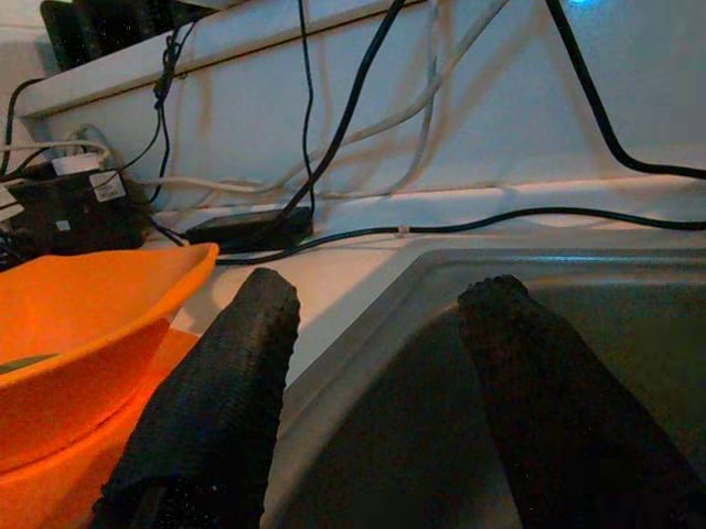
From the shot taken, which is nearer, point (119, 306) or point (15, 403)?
point (15, 403)

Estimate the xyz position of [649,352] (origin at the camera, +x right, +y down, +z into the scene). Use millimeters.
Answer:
(193, 60, 279)

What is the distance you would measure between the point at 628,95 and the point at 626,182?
2.58 inches

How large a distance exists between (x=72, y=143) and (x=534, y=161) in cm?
61.8

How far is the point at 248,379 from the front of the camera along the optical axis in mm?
67

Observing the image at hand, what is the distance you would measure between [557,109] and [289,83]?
25.2 centimetres

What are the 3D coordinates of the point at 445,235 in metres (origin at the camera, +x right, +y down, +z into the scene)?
(0.088, -0.022, 0.408)

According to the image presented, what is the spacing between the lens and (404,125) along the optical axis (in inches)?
15.92

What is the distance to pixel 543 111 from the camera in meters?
0.351

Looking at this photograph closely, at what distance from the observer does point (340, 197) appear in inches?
18.45

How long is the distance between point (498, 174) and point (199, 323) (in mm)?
283

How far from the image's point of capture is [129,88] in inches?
22.02

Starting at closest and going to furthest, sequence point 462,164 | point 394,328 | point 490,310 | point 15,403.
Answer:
point 490,310, point 15,403, point 394,328, point 462,164

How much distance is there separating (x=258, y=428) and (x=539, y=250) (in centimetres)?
30.5

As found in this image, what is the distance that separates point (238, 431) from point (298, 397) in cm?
16.2

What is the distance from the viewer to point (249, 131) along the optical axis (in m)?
0.484

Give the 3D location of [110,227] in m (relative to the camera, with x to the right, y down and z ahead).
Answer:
(-0.313, -0.041, 0.569)

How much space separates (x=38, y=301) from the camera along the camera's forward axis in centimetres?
28.7

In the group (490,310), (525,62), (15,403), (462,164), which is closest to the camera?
(490,310)

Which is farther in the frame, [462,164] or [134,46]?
[134,46]

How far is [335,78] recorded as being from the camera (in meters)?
0.411

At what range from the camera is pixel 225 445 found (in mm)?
59

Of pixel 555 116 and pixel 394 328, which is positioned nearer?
pixel 394 328
